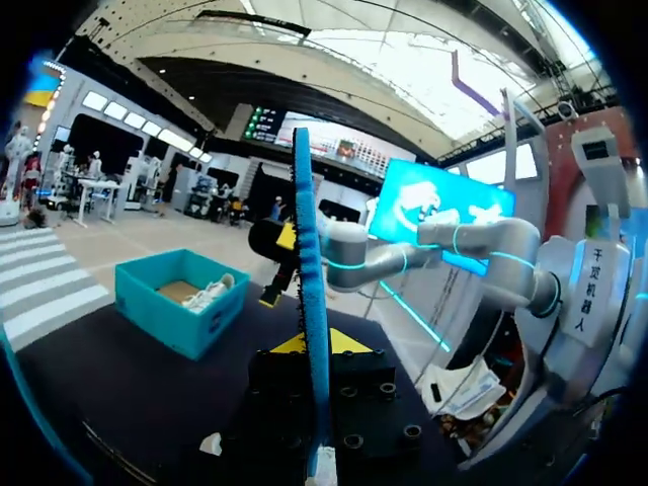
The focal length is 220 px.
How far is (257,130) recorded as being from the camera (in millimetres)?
6433

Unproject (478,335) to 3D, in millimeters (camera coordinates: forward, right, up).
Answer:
(1494, 1472, -823)

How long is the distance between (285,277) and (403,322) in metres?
3.88

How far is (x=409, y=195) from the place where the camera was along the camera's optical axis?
4.810 feet

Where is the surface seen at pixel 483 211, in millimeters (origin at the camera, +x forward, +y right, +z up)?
(1187, 1144, 263)

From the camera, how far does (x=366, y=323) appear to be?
1.01 metres

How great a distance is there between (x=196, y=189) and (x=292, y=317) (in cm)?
719.0

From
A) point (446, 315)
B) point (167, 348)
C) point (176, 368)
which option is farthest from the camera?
point (446, 315)

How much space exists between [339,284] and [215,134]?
8.31m

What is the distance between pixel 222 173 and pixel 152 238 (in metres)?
4.50

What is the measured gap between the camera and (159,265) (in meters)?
0.56

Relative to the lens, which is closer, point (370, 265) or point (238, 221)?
point (370, 265)

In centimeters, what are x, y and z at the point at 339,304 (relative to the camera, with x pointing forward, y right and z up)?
(358.0, 30.5, -96.0)

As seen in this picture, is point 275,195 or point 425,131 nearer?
point 425,131

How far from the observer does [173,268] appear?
66.0 cm

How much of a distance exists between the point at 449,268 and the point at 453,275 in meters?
0.22

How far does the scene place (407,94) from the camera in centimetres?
407.0

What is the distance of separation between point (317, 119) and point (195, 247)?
5.67 m

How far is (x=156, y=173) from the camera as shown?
4.48m

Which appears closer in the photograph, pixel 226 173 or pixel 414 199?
pixel 414 199

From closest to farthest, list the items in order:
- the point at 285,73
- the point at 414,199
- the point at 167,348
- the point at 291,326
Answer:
1. the point at 167,348
2. the point at 291,326
3. the point at 414,199
4. the point at 285,73

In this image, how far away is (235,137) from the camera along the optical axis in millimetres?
6493

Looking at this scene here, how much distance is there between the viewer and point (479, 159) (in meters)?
2.80
